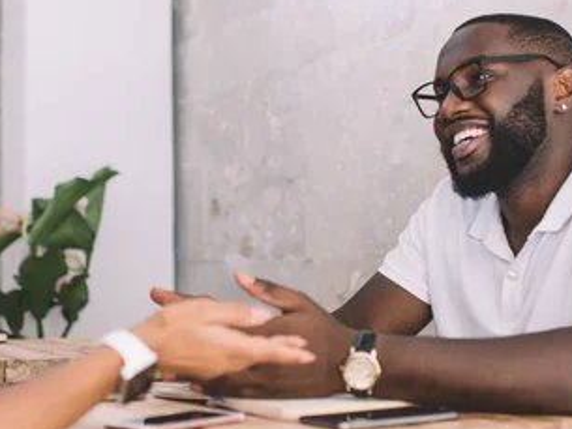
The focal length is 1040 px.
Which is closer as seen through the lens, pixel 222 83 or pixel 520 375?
pixel 520 375

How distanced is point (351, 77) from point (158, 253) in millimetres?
1526

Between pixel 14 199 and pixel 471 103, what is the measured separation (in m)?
3.00

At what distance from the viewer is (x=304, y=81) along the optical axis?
3736 mm

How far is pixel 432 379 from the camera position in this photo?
1308 mm

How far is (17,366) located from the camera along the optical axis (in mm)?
2178

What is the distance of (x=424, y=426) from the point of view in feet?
4.00

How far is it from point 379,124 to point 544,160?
53.4 inches

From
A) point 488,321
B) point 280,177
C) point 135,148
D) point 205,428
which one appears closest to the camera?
point 205,428

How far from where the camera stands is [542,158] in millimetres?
2014

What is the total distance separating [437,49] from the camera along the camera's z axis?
3.09 meters

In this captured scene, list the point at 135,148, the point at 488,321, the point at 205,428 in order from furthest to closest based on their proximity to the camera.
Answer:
the point at 135,148 → the point at 488,321 → the point at 205,428

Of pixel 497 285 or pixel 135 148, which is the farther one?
pixel 135 148

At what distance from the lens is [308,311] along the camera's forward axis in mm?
1346

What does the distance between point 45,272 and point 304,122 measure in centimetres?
115

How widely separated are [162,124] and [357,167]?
1489 mm

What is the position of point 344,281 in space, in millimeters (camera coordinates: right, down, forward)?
(193, 225, 3492)

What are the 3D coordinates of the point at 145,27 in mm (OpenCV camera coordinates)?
(-632, -843, 4653)

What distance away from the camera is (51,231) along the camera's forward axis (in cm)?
392

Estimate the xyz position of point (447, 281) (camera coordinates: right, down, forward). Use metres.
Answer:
(0.31, 0.13, 2.05)

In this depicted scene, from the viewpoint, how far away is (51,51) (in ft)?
14.9

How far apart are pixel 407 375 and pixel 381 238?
79.6 inches

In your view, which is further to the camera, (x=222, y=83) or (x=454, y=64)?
(x=222, y=83)
